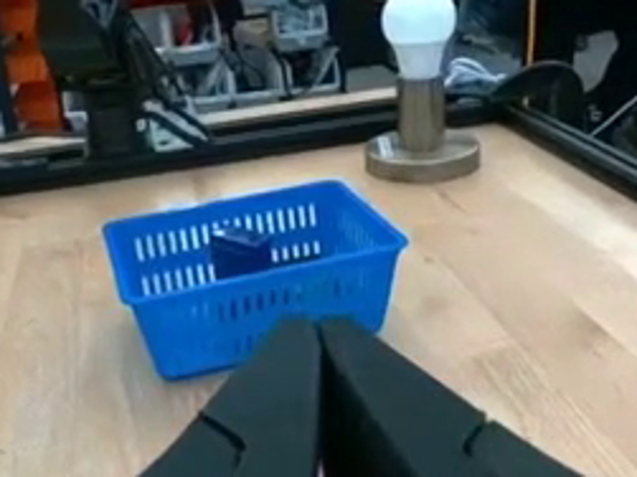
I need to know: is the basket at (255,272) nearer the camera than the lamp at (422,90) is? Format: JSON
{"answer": true}

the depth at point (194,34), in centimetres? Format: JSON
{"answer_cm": 239.1}

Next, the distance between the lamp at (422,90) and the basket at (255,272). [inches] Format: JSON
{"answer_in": 11.7}

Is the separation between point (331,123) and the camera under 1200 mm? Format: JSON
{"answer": true}

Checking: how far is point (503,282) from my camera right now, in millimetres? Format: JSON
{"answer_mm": 515}

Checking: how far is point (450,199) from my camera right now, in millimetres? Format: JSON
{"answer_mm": 641}

